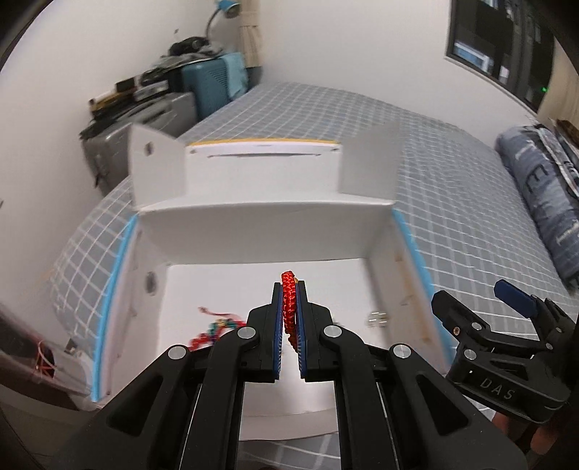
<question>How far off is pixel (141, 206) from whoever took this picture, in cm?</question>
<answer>About 23.8 cm.</answer>
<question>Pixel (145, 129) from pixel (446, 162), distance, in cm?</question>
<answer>About 94.1 cm.</answer>
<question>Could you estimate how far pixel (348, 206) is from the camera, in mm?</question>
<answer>About 263 mm.</answer>
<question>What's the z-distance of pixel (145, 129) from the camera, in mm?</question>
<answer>About 243 mm.</answer>
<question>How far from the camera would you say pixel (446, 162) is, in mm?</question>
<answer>About 676 mm.</answer>
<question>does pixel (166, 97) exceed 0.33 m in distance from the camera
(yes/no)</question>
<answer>Yes.</answer>
